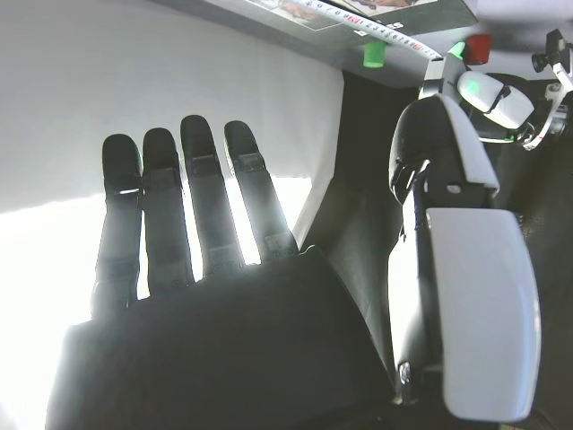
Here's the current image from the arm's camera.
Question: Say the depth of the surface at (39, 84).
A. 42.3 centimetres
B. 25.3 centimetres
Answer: B.

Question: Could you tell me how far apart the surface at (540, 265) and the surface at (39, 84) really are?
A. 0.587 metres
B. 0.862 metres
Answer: B.

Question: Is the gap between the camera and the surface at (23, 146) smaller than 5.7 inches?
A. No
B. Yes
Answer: A.

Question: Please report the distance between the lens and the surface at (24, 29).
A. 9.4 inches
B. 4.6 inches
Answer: A.

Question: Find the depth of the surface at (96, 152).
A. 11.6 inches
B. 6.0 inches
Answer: A.

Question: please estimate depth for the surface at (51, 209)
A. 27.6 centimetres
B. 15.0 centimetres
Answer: A.

